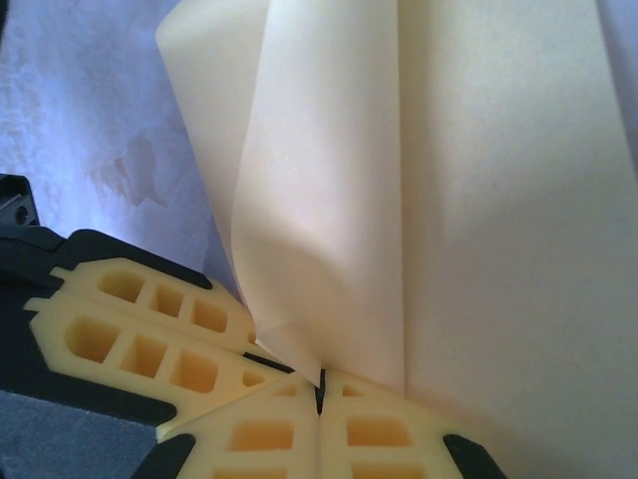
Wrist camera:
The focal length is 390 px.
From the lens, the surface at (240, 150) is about 107 mm away.
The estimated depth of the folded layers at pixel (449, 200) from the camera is 70 mm.
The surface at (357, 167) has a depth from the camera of 81 mm.
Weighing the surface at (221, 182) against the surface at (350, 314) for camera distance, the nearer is the surface at (350, 314).
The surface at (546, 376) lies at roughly 65 mm from the camera.
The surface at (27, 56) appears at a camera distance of 226 mm.
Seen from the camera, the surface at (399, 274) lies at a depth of 81 mm.
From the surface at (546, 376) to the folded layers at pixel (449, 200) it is 34 mm.
